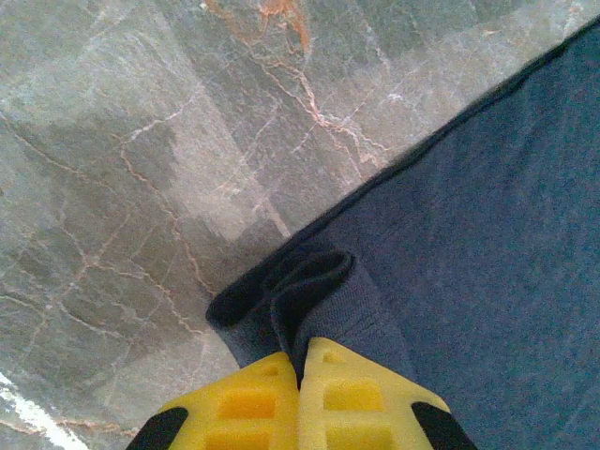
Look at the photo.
So which is further, the spot at (183, 62) or the navy t-shirt near (469, 235)?
the navy t-shirt near (469, 235)
What's the camera depth reading for the spot at (80, 142)?
3.6 inches
how far is it the spot at (538, 359) to the spot at (395, 328)
4.2 inches
